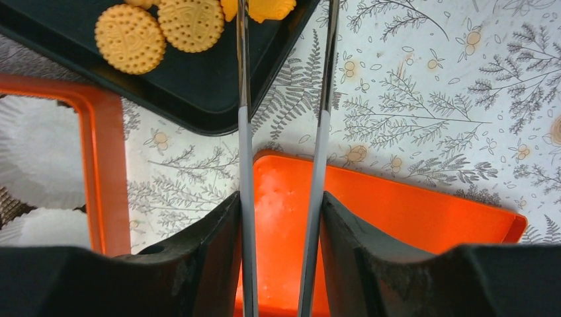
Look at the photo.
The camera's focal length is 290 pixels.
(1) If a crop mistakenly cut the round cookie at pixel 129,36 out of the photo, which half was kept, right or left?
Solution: right
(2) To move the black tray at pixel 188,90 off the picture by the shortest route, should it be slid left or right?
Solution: left
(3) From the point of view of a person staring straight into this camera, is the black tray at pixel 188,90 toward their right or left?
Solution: right
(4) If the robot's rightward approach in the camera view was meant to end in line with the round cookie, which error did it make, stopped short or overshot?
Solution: overshot
